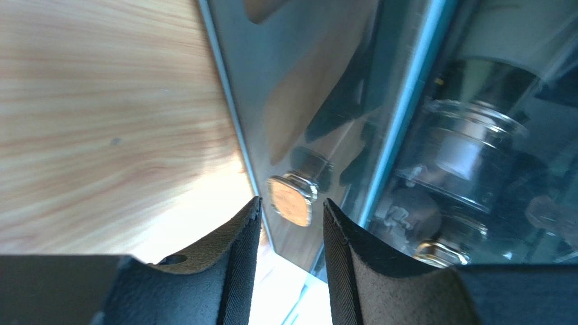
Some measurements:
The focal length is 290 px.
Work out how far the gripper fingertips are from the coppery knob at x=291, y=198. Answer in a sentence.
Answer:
From the end effector fingertips to the coppery knob at x=291, y=198 it is 0.4 cm.
